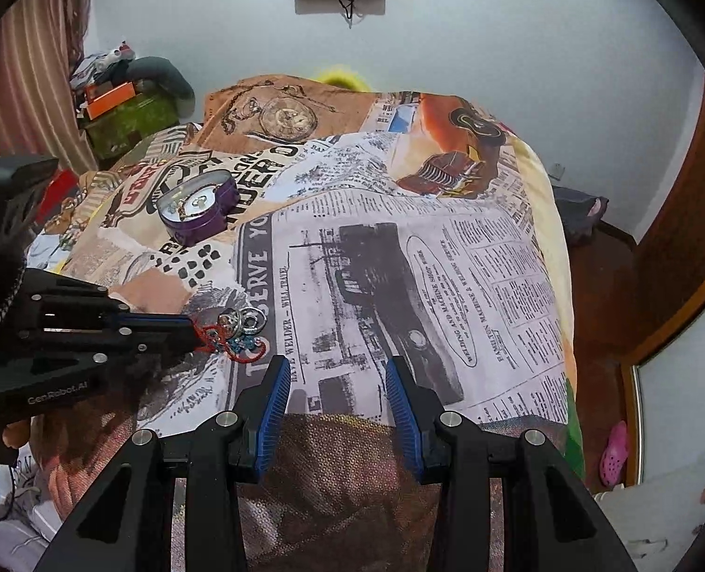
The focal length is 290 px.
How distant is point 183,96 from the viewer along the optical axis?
1233mm

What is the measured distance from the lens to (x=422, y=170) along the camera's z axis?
40.6 cm

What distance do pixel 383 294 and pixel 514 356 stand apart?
0.380 ft

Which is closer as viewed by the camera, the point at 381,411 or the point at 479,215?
the point at 381,411

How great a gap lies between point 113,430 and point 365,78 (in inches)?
59.41

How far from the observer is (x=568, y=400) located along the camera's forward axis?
165 mm

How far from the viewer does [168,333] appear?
5.56 inches

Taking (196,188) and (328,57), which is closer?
(196,188)

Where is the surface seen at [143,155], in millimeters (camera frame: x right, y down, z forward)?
(-817, -530, 839)

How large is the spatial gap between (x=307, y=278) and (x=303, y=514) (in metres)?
0.157

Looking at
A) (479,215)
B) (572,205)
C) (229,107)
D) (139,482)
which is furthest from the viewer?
(572,205)

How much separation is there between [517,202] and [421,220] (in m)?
0.219

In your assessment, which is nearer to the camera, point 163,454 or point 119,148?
point 163,454

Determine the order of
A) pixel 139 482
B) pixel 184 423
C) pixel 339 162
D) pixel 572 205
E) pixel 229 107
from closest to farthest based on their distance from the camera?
1. pixel 139 482
2. pixel 184 423
3. pixel 339 162
4. pixel 229 107
5. pixel 572 205

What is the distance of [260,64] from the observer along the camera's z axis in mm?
1117

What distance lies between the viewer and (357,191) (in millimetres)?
284

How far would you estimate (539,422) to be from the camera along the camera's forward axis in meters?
0.152

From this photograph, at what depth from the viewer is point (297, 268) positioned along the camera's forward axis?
8.61 inches

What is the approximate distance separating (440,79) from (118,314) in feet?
4.826

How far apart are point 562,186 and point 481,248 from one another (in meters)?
1.576

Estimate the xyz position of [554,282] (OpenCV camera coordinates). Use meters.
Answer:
(0.297, -0.007, 0.348)

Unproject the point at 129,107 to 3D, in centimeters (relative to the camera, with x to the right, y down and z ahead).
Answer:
(-115.4, -96.7, 96.4)

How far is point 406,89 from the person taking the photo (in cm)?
114.2
